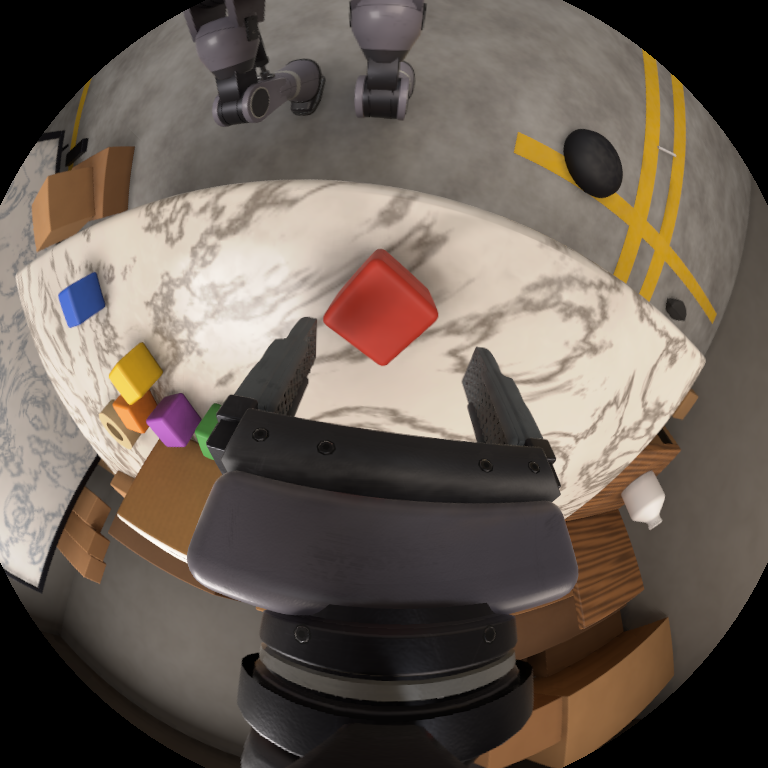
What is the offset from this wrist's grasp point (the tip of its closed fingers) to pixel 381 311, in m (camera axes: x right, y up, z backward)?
(-0.008, 0.027, -0.008)

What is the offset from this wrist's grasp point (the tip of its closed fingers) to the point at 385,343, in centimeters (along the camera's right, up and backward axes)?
(-0.5, 0.8, -2.3)

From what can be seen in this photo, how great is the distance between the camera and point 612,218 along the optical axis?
612mm

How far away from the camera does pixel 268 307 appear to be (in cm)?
22.1

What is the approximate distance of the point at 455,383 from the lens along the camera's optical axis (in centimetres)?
26.9

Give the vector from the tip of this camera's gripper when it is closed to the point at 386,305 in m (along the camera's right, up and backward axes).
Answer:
(-0.005, 0.030, -0.006)

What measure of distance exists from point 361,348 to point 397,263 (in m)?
0.071

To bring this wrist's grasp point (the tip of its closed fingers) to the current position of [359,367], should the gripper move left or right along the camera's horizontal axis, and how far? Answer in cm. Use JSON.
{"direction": "left", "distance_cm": 3.2}

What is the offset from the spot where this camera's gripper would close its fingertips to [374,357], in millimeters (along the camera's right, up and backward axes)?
(-13, -1, -31)

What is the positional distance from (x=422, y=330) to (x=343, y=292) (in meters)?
0.058

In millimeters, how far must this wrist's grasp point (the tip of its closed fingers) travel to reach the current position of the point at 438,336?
98

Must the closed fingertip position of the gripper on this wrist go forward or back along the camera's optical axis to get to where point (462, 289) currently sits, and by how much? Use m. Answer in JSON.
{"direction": "forward", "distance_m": 0.054}

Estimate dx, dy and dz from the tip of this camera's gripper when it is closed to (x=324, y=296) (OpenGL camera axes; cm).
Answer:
(-6.0, 5.8, -6.3)

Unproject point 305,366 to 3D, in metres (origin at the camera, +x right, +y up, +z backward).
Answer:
(-0.041, 0.009, -0.130)

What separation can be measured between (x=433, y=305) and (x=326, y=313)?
0.073 metres

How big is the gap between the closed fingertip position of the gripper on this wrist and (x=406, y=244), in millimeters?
99

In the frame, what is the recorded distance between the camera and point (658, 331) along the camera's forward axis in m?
0.199

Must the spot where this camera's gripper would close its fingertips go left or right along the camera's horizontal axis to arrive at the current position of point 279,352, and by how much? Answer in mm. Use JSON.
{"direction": "left", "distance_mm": 53}

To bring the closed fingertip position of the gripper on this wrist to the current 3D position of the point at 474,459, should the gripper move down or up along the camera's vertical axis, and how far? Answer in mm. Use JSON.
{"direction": "down", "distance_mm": 41}

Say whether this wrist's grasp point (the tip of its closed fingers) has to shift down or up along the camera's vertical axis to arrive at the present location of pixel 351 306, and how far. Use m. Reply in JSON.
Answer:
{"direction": "up", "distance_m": 0.030}
